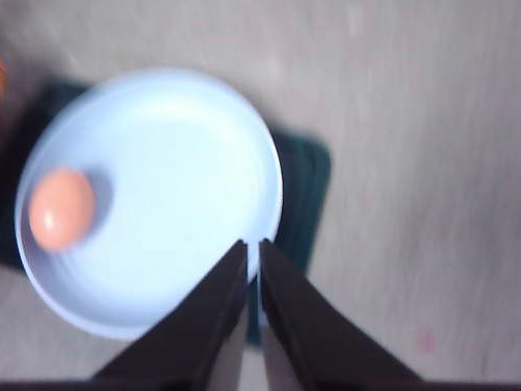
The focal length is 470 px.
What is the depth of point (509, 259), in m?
0.337
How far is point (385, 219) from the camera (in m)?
0.356
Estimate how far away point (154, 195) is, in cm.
36.9
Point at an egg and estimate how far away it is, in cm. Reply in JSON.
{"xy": [61, 210], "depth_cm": 33.0}
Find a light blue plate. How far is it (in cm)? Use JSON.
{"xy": [176, 155], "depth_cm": 38.1}
